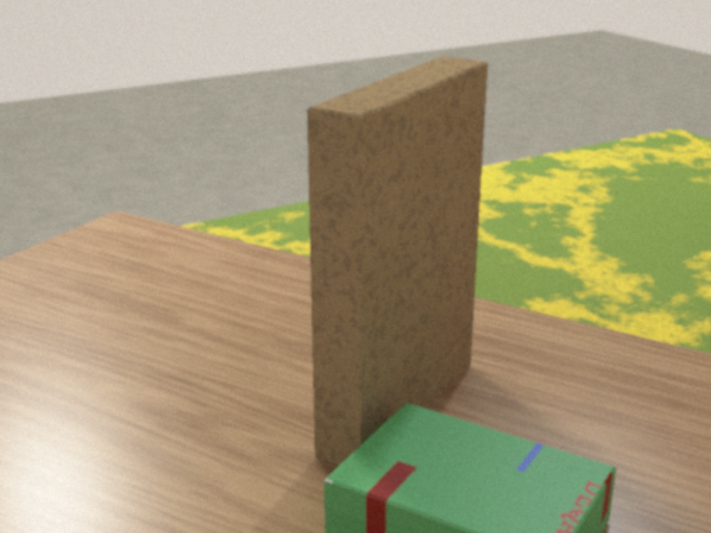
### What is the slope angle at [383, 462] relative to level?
~0°

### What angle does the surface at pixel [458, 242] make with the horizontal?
~90°

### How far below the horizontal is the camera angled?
~24°

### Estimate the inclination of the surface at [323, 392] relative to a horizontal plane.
~90°

